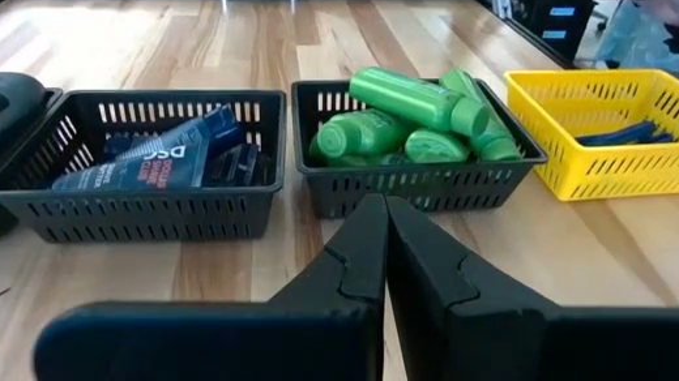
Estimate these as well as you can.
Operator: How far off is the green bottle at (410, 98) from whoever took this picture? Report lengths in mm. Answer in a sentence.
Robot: The distance between the lens and the green bottle at (410, 98) is 280 mm.
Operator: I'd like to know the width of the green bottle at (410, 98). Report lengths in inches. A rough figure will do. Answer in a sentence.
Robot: Edge to edge, the green bottle at (410, 98) spans 1 in.
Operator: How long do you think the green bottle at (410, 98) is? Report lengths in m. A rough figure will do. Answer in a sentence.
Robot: Based on the photo, the length of the green bottle at (410, 98) is estimated at 0.10 m.
